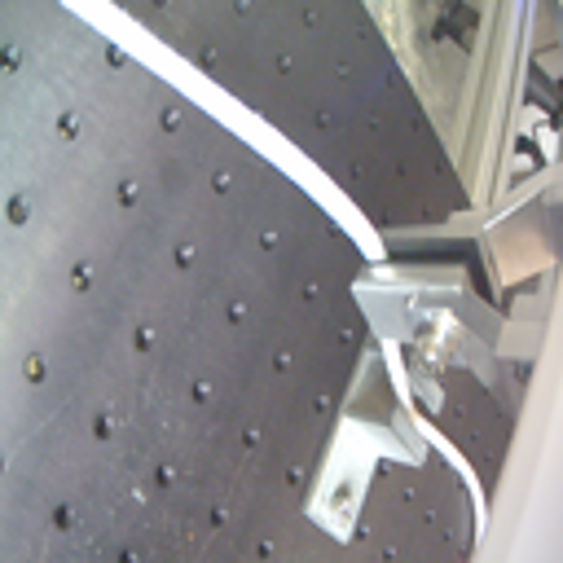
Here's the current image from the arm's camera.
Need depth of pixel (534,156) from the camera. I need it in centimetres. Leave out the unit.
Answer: 58.1
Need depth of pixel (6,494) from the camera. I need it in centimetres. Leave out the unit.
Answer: 11.6
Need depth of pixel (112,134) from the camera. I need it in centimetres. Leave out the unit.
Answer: 13.9
